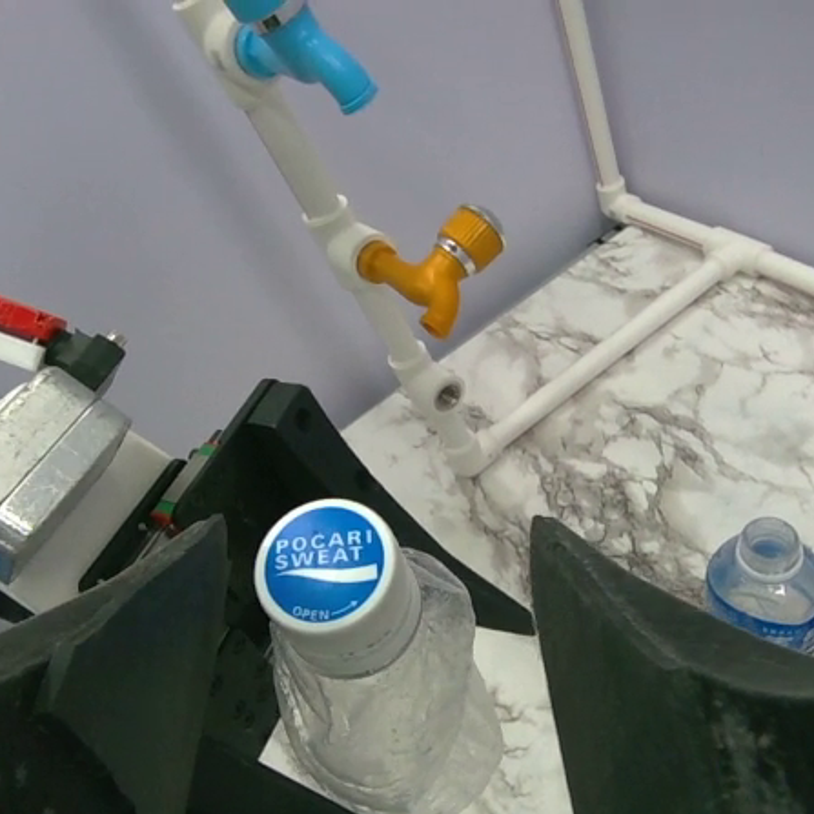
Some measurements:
| gap fingertips the blue-labelled bottle at (x=769, y=587) | 29.6 cm |
| the white cap at (x=335, y=583) left/right from fingers | left by 0.8 cm |
